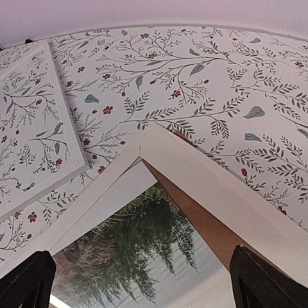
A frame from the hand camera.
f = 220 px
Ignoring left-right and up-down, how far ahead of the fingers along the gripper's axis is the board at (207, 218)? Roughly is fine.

4 inches

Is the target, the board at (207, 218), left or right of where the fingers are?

right

